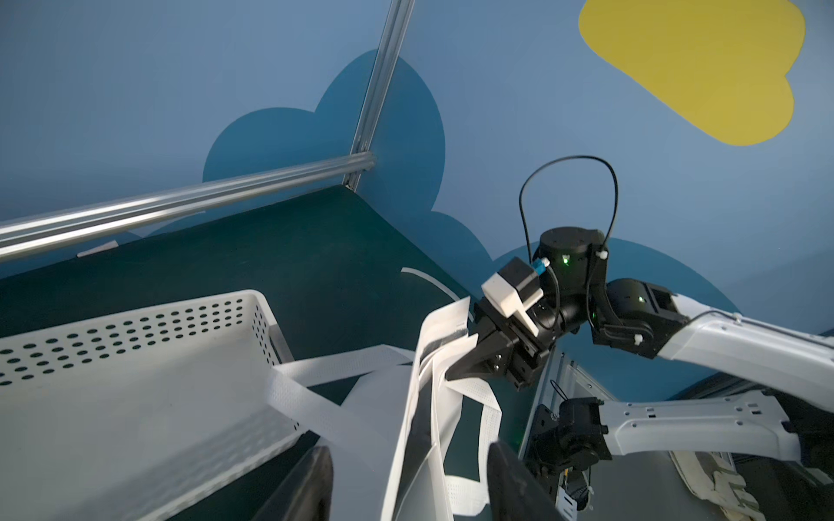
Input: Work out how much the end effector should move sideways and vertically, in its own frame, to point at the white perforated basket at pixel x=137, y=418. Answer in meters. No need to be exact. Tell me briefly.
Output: The gripper should go 0.32 meters left and 0.20 meters down.
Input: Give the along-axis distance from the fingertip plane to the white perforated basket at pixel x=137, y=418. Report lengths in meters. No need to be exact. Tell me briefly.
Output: About 0.17 meters.
